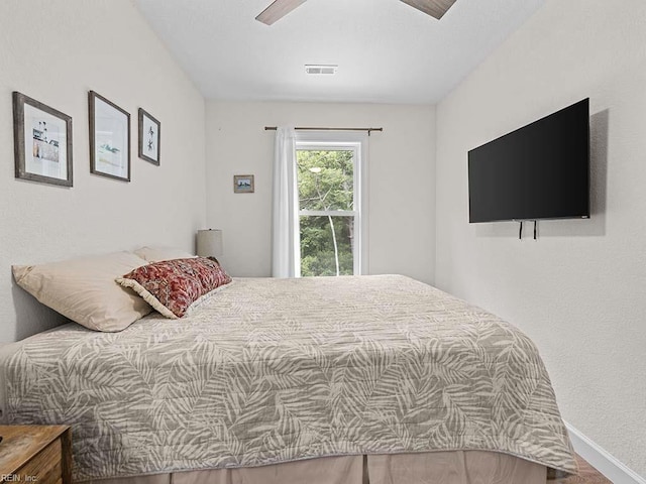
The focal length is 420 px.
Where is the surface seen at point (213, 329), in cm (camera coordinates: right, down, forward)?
(-44, 35, 166)

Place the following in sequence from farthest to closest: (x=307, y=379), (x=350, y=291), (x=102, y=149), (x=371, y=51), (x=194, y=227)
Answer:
(x=194, y=227)
(x=371, y=51)
(x=350, y=291)
(x=102, y=149)
(x=307, y=379)

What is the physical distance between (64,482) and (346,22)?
2.83 metres

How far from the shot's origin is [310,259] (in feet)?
15.2

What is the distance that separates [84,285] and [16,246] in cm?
27

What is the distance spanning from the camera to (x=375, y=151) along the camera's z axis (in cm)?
454

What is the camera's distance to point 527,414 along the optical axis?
153cm

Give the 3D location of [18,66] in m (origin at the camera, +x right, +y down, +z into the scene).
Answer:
(-1.13, -0.65, 1.54)

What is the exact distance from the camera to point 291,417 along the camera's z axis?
1450mm

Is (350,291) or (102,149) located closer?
(102,149)

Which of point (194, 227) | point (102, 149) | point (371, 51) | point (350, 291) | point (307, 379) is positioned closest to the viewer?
point (307, 379)

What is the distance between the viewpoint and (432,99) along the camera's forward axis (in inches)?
172

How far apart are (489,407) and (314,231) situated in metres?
3.28

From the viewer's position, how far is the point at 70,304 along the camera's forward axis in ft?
5.22

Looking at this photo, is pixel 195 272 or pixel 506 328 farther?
pixel 195 272

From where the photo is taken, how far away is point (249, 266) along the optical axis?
4.48 m

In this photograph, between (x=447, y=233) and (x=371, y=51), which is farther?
(x=447, y=233)

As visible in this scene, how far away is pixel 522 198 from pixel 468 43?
1.30 meters

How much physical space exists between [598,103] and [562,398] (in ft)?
5.41

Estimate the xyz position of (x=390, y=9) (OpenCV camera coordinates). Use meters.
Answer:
(0.42, -1.47, 2.62)

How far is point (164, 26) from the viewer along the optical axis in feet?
9.23

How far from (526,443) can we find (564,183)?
1.37 meters

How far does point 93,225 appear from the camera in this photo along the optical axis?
6.87ft
